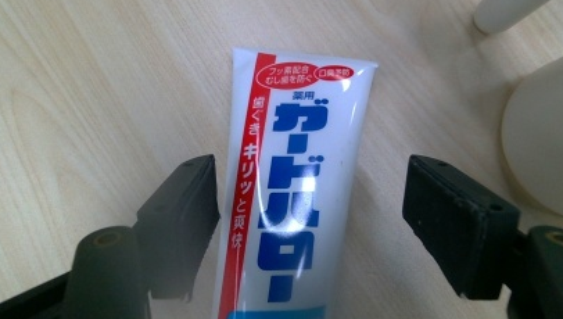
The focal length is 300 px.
Compute the depth of the white toothpaste tube near (302, 178) in camera coordinates.
Answer:
From the viewpoint of this photo, the white toothpaste tube near (302, 178) is 10.7 centimeters away.
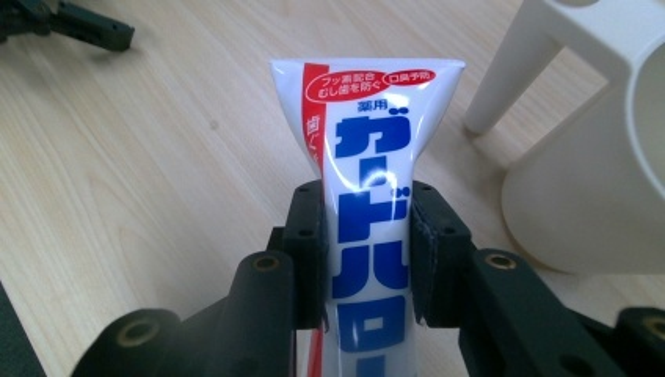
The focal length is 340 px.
Compute the depth of the white toothpaste tube near (369, 172) in camera coordinates.
Answer:
From the viewpoint of this photo, the white toothpaste tube near (369, 172) is 8.6 centimeters away.
